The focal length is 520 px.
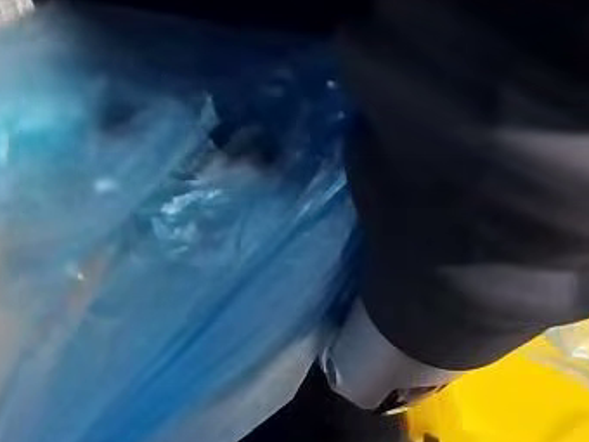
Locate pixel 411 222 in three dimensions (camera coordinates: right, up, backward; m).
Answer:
(0.017, 0.000, -0.075)

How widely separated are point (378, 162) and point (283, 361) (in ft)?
0.184

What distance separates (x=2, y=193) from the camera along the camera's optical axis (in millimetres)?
105

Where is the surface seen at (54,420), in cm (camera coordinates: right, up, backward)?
(-4.9, -4.1, -11.0)

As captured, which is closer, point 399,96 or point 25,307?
point 399,96

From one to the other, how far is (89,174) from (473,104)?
7.2 centimetres

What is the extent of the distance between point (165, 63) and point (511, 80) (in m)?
0.063

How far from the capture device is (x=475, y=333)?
7.9 cm

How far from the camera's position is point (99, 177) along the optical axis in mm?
103

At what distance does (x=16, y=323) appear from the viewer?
10.6 centimetres

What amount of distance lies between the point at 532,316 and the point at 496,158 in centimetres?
2.9

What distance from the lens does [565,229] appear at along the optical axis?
60mm

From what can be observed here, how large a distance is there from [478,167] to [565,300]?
28 millimetres

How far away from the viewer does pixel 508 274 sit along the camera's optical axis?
7.1cm

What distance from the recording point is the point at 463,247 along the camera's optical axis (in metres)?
0.071

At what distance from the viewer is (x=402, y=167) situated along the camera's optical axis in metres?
0.070

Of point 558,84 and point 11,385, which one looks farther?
point 11,385

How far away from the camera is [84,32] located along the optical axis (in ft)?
0.339

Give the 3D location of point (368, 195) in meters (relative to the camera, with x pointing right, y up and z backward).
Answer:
(0.011, 0.004, -0.079)
